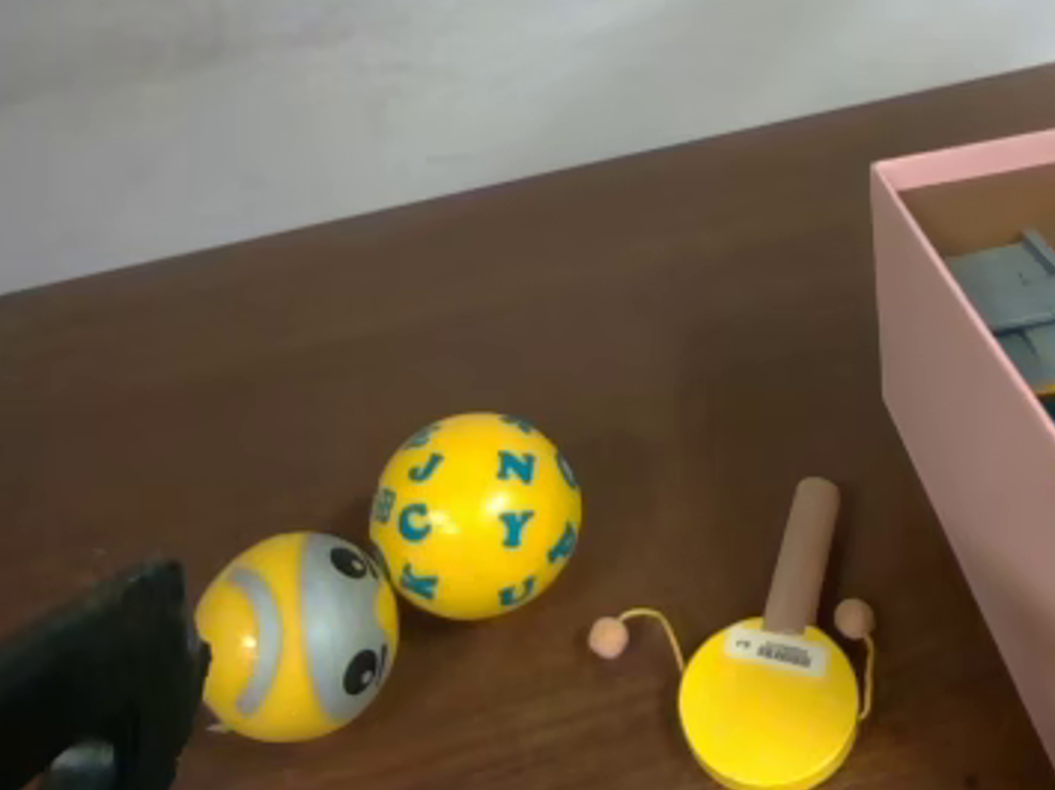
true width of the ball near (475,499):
60 mm
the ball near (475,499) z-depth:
281 mm
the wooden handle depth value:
314 mm
